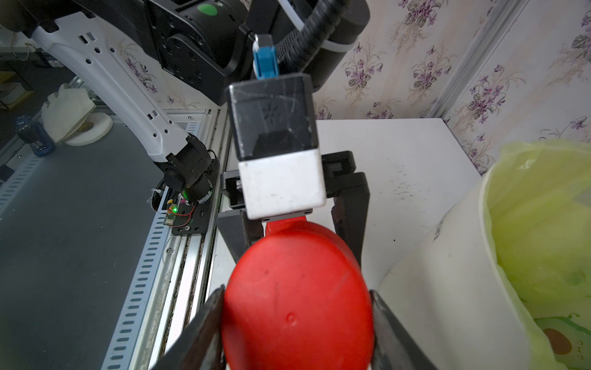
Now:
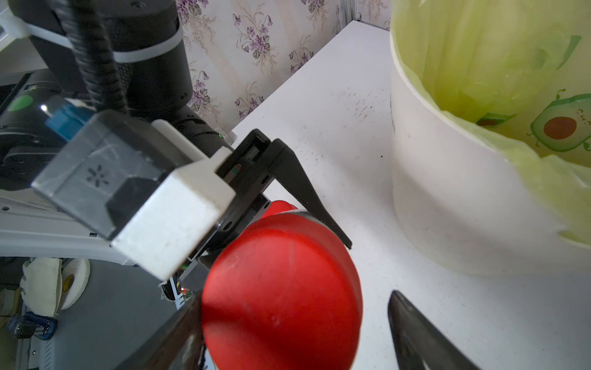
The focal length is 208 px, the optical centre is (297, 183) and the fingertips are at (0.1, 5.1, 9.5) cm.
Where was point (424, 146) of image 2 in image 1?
[459, 274]
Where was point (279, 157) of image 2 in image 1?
[355, 188]
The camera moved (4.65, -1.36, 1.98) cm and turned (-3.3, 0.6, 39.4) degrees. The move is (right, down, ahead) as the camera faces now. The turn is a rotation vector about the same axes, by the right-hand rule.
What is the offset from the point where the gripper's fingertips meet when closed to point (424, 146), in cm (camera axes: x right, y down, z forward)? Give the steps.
Match in image 1: (459, 274)
Lens distortion: small, but non-square pixels can throw off triangulation
Estimated depth ≈ 14.6 cm
Right of the camera ≈ 9.0 cm
Down from the camera ≈ -2.4 cm
Offset = (right, down, depth) - fingertips = (9.0, -2.4, 14.6) - (0.1, 5.1, 9.5) = (8.9, -7.5, 5.1) cm
Between the fingers? no
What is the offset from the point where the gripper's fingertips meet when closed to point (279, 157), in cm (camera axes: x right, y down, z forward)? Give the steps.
Match in image 1: (355, 188)
Lens distortion: small
With the camera's turn undone = (355, 188) rotated by (3.3, -0.6, -39.4) degrees = (339, 140)
Disparity in x = 339 - 279 = 60 px
Pixels from centre = 339 - 297 = 42 px
Depth = (focal length × move right - pixels from centre × move ahead) / disparity = (208 × 4.65 - 42 × 1.98) / 60 = (967.2 - 83.16) / 60 = 884.04 / 60 = 14.7 cm
Right of the camera = (x - centre x) × depth / focal length = (279 - 297) × 14.7 / 208 = -1.3 cm
Down from the camera = (y - centre y) × depth / focal length = (157 - 183) × 14.7 / 208 = -1.8 cm
Offset = (right, down, depth) - fingertips = (-1.3, -1.8, 14.7) - (0.1, 5.1, 9.5) = (-1.4, -6.9, 5.2) cm
Between the fingers? no
